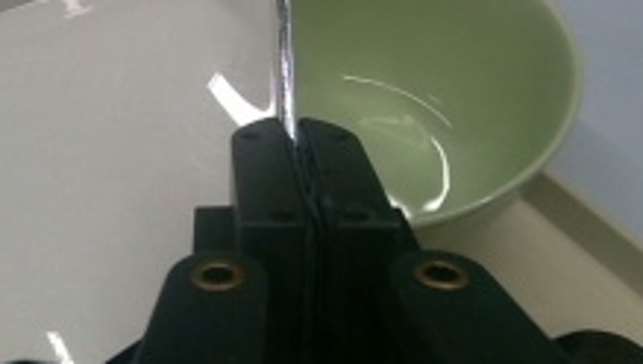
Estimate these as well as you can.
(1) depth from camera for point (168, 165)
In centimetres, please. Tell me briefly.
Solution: Around 16.4 cm.
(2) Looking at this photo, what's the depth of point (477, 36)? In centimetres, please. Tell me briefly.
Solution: Looks like 22.3 cm.
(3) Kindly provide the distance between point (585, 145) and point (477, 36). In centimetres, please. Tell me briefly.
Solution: About 6.4 cm.
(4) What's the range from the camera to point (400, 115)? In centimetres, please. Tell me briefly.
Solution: Somewhere near 25.5 cm.
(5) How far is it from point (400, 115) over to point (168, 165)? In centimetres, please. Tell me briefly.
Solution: Around 11.7 cm, point to point.
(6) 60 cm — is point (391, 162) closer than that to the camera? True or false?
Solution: True
